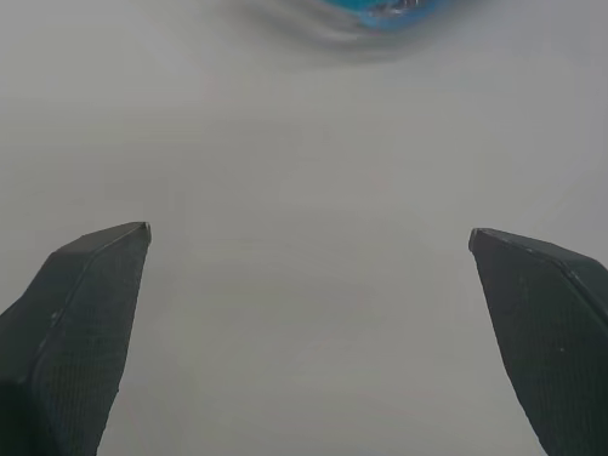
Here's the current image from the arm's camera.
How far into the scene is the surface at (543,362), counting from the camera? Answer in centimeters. 7.5 cm
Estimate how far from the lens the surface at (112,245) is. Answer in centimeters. 7.8 cm
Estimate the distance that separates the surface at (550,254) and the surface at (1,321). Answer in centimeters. 8.1 cm
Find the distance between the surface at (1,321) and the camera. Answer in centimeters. 5.9 cm
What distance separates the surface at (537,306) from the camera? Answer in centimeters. 7.8 cm
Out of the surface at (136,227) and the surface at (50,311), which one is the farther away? the surface at (136,227)
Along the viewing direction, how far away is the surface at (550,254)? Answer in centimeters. 7.9 cm
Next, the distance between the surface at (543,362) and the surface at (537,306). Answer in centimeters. 0.9 cm
